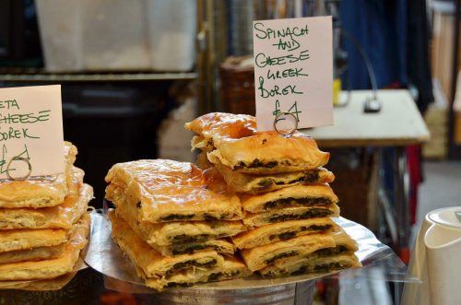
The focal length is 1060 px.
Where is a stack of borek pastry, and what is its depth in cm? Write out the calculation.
Pixel: (276, 196)
Edges: (217, 113), (331, 270)
Span in pixels = √((331 − 217)² + (270 − 113)²) = 194 px
Actual span ≈ 20.5 cm
Distance = focal length × actual span / span in pixels = 1060 × 20.5 / 194 = 112.0 cm
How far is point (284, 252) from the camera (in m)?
1.10
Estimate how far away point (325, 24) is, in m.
1.15
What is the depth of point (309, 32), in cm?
114.9
